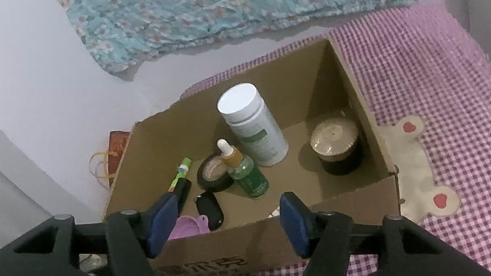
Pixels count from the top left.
Query: Working right-to-left across the frame, which of the white bottle seen at (x=242, y=106) and the gold lid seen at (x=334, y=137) gets handled last, the white bottle seen at (x=242, y=106) or the gold lid?
Result: The white bottle.
Query: To grab the gold lid from the side while staying clear of the white bottle seen at (x=242, y=106), approach from its right or left side, camera's view?
Result: Right.
